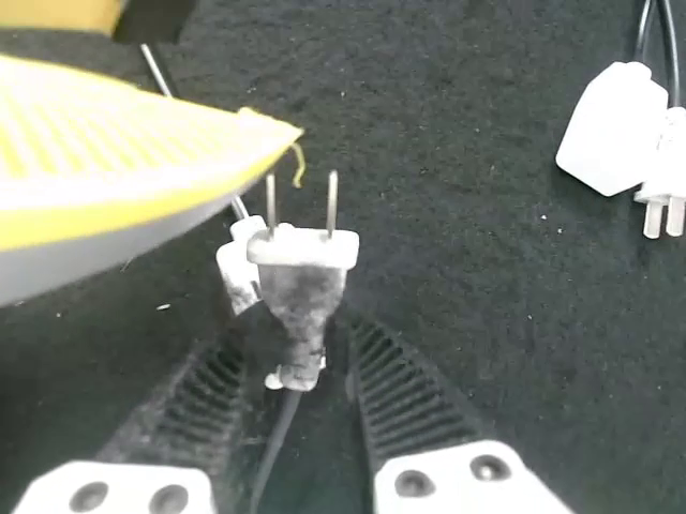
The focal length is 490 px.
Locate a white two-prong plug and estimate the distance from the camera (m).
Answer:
[302,262], 0.107 m

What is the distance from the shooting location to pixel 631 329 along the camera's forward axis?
0.655ft

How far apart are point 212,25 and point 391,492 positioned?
0.578ft

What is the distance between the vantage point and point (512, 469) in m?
0.07

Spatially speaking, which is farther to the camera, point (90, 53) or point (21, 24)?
point (90, 53)

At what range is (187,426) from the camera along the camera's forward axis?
0.08 metres

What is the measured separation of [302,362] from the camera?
0.12 m

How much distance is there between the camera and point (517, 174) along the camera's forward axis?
20.2 centimetres

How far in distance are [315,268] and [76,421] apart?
0.11 meters

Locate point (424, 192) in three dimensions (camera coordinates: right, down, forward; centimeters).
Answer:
(3.5, -2.3, 19.3)

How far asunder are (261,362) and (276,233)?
29 mm

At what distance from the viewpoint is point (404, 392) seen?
9.5 centimetres

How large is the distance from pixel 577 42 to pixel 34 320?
24.4cm

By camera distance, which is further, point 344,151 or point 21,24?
point 344,151

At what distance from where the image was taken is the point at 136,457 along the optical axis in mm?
73

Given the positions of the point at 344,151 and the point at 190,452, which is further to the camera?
the point at 344,151

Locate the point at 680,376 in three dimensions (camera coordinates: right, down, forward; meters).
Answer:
(0.141, 0.052, 0.200)

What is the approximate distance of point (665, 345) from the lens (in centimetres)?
20.1
